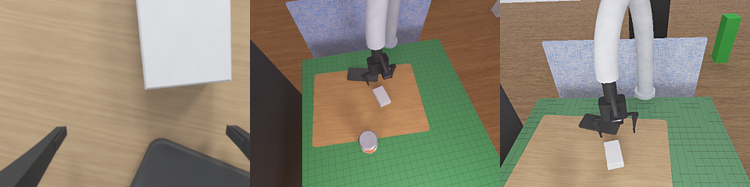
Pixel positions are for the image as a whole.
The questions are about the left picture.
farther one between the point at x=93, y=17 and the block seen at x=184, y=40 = point at x=93, y=17
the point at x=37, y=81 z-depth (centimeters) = 15.1
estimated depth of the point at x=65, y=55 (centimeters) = 14.5
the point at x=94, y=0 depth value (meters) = 0.136
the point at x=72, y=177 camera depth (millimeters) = 166
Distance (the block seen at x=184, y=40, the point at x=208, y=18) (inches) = 0.6
